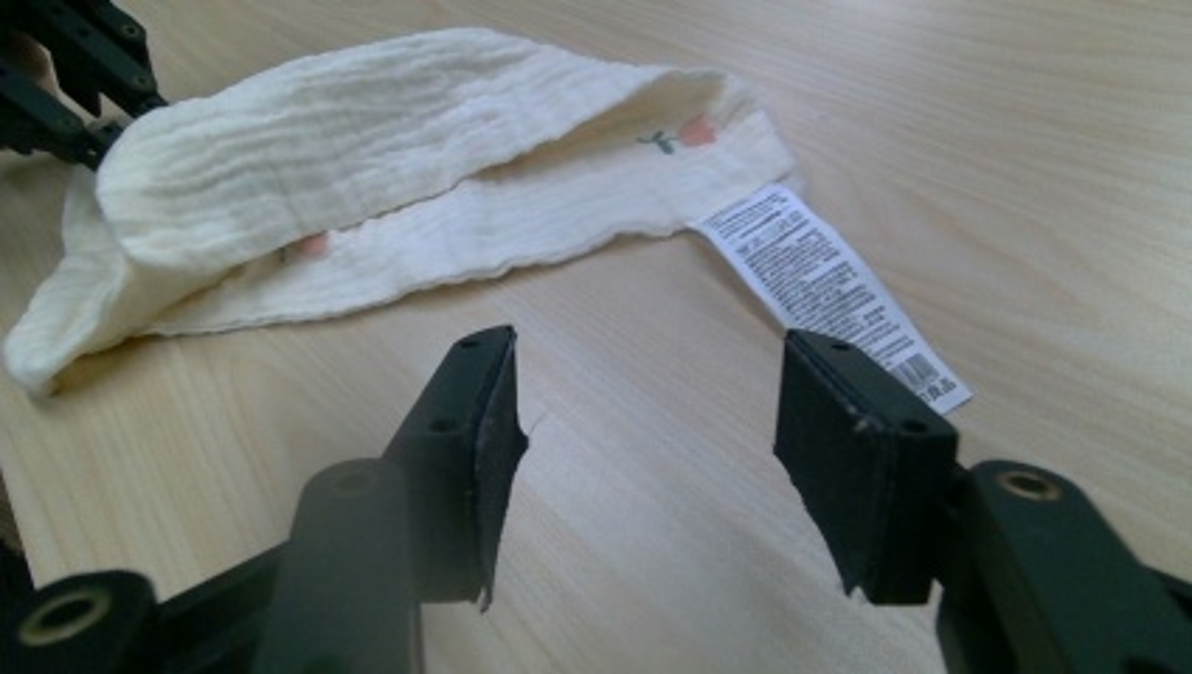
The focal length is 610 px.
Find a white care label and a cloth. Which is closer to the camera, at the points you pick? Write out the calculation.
White care label: pixel (822, 290), depth ≈ 17.6 cm
Cloth: pixel (423, 161), depth ≈ 23.0 cm
Compare the depths: 17.6 < 23.0
Closer to the camera: white care label
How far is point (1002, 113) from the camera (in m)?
0.21
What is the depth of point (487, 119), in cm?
23.2
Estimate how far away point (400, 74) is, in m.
0.23
